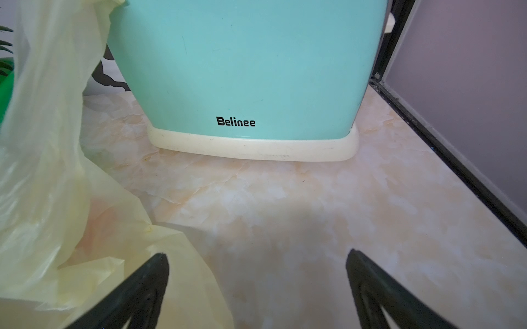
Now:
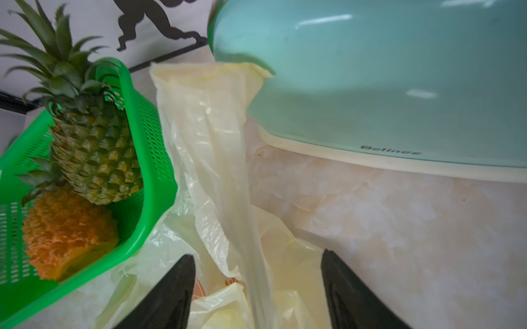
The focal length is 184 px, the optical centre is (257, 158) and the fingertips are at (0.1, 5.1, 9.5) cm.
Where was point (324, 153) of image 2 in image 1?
[197, 142]
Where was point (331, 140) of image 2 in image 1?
[196, 116]
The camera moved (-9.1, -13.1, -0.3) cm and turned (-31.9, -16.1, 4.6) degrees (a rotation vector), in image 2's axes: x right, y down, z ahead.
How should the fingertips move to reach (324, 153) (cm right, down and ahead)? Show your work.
In image 1: (197, 142)
Lens distortion: small
With the camera's turn undone = (197, 142) rotated by (31.9, 16.1, -4.6) degrees = (239, 28)
Parallax in y = 28 - 153 = -125 px
Pixels from centre = 28 - 158 = -130 px
Depth = (focal length * move down - pixels from centre * move ahead) / parallax = (184 * (-13.1) - (-130) * (-0.3)) / (-125) = (-2410.4 - 39) / (-125) = -2449.4 / (-125) = 19.6 cm
Right of the camera = (x - centre x) * depth / focal length = (324 - 257) * 19.6 / 184 = 7.1 cm
Down from the camera = (y - centre y) * depth / focal length = (153 - 158) * 19.6 / 184 = -0.5 cm
From the fingertips = (right, down, depth) - fingertips = (7.1, -0.5, 19.6) - (0.1, 5.1, 9.5) = (7.0, -5.6, 10.1) cm
Between the fingers? no
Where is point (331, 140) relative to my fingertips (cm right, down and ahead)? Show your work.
In image 1: (196, 116)
Lens distortion: small
With the camera's turn undone = (196, 116) rotated by (31.9, 16.1, -4.6) degrees = (231, -11)
Parallax in y = -11 - 140 = -151 px
Pixels from centre = -11 - 158 = -169 px
Depth = (focal length * move down - pixels from centre * move ahead) / parallax = (184 * (-13.1) - (-169) * (-0.3)) / (-151) = (-2410.4 - 50.7) / (-151) = -2461.1 / (-151) = 16.3 cm
Right of the camera = (x - centre x) * depth / focal length = (331 - 257) * 16.3 / 184 = 6.6 cm
Down from the camera = (y - centre y) * depth / focal length = (140 - 158) * 16.3 / 184 = -1.6 cm
From the fingertips = (right, down, depth) - fingertips = (6.6, -1.6, 16.3) - (0.1, 5.1, 9.5) = (6.5, -6.7, 6.8) cm
Between the fingers? no
